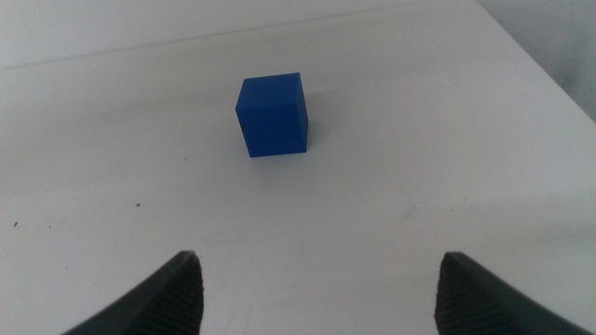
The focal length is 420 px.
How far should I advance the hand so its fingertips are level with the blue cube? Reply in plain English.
The blue cube: 22.8 centimetres.
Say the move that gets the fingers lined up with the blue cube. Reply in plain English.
Move the gripper 2.8 centimetres left and 0.4 centimetres up.
